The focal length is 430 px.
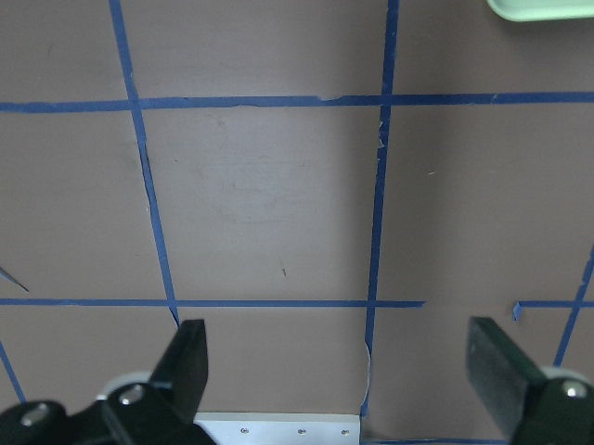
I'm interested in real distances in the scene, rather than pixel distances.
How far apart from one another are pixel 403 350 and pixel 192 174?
33.1 centimetres

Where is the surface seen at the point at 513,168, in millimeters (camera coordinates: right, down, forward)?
(207, -52, 429)

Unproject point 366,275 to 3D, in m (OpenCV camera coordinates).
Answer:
(0.070, 0.062, 0.491)

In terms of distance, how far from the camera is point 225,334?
536 mm

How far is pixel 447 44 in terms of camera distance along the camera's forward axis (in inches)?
14.97

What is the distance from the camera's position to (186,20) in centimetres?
37.8

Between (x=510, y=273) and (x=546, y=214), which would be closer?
(x=546, y=214)

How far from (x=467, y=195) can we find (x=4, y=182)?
1.579ft

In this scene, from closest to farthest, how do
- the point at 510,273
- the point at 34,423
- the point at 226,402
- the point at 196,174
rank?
the point at 34,423 < the point at 196,174 < the point at 510,273 < the point at 226,402

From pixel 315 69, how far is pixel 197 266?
0.820ft

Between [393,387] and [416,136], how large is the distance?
1.099 feet

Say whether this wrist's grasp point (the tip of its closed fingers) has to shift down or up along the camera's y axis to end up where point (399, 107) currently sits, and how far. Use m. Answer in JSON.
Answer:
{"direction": "up", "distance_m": 0.145}

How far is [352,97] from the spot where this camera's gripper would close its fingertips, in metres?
0.289

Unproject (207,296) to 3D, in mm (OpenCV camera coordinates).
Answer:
(-114, 88, 510)

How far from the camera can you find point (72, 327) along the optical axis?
540 millimetres

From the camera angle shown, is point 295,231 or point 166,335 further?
point 166,335

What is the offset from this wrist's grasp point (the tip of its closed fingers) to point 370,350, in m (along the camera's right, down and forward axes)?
(0.071, 0.124, 0.383)

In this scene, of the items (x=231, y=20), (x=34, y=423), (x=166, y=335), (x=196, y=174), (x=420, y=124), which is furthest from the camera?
(x=166, y=335)

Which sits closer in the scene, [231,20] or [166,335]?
[231,20]

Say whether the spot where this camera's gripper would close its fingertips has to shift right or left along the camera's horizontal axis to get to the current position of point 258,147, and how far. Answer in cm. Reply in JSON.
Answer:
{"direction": "left", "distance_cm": 5.7}

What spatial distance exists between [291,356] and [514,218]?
1.013 ft

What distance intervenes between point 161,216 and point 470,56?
340 millimetres

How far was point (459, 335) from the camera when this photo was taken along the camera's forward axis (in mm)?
526

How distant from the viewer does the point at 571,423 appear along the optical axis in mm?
84

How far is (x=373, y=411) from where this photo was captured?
59.0 centimetres

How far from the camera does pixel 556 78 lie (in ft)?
1.281

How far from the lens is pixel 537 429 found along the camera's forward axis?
3.08 inches
